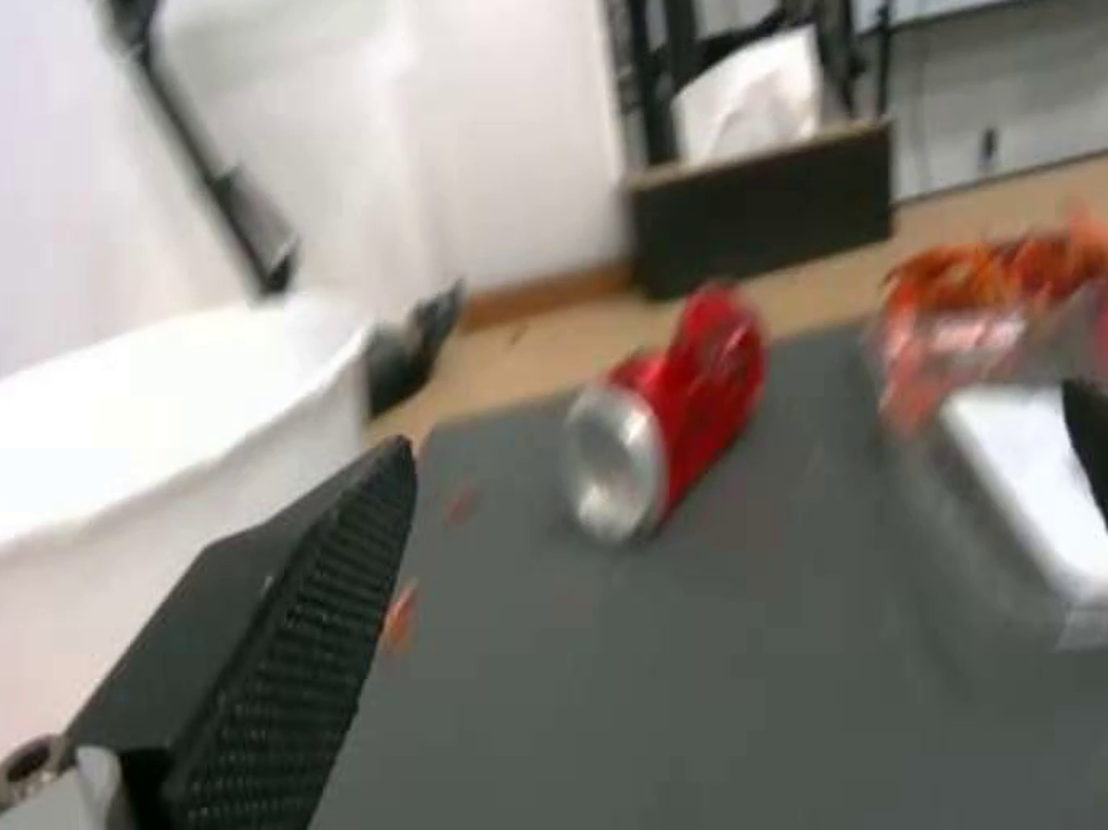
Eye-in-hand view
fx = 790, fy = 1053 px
Actual length of the crushed red can, please. A rough figure will do.
about 0.13 m
What's the camera depth reading for the crushed red can? A rough figure will do.
about 0.34 m
